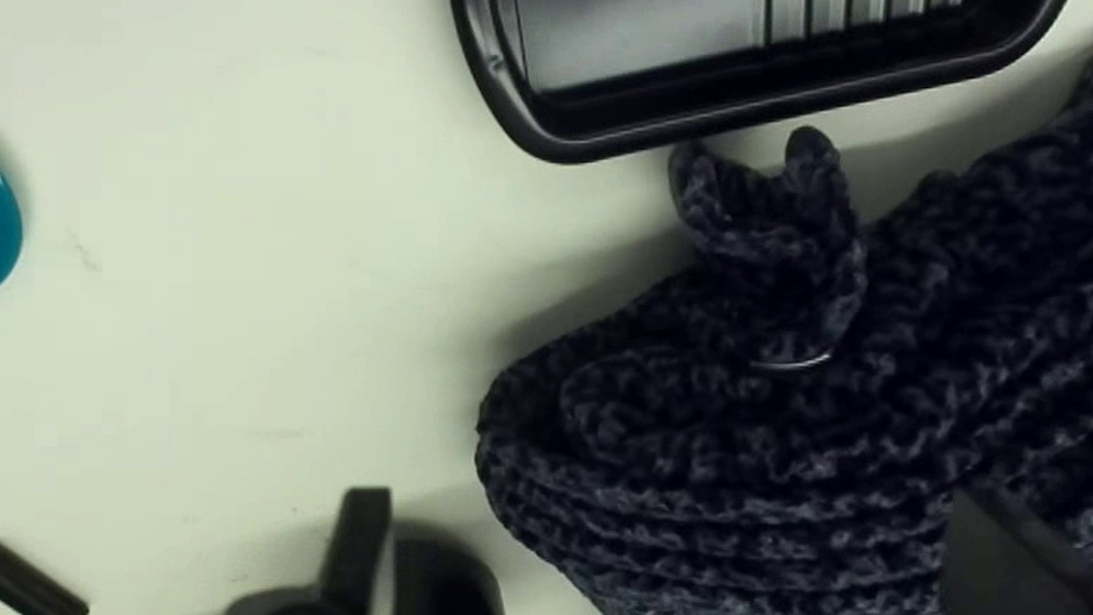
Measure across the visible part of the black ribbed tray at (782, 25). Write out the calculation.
True span ≈ 24.6 cm
Edge pixels: (455, 25), (1051, 25)
Apparent span = 1051 − 455 = 596 px
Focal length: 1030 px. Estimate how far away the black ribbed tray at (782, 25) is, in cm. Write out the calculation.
Distance from the camera = focal length × true span ÷ apparent span = 1030 × 24.6 ÷ 596 = 42.5 cm
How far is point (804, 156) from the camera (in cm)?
41.8
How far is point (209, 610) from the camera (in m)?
0.61
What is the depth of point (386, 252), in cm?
48.2
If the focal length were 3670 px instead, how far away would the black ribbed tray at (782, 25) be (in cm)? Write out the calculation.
Distance from the camera = focal length × true span ÷ apparent span = 3670 × 24.6 ÷ 596 = 151.5 cm
